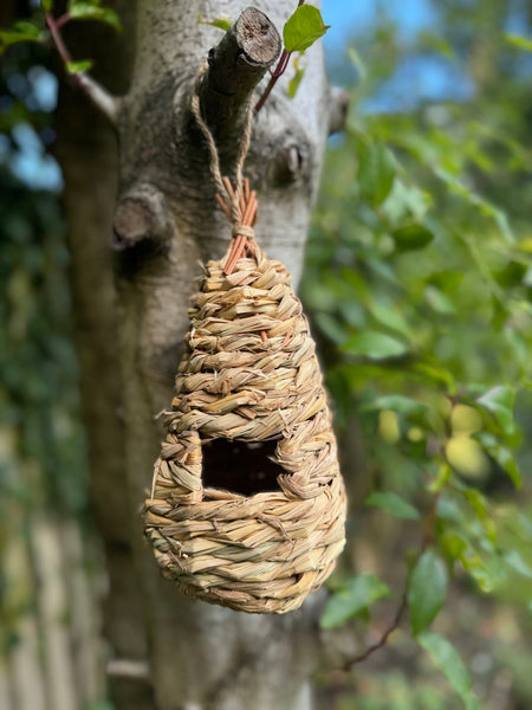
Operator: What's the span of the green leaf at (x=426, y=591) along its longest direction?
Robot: 5.3 cm.
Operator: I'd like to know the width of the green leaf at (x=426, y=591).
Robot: 2.4 cm.
